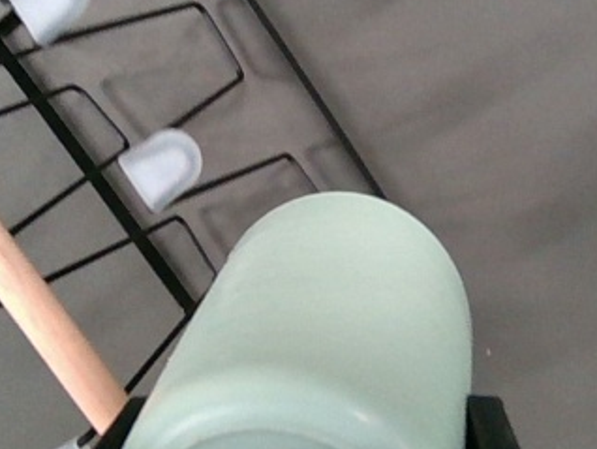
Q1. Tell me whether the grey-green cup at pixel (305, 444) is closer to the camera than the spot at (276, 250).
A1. yes

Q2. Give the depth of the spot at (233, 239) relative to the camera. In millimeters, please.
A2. 406

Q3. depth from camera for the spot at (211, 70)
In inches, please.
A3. 14.8

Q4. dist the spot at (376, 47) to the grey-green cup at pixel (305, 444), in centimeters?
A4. 27.2

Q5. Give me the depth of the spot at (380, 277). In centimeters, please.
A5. 16.0

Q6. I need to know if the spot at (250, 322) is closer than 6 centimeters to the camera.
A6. no

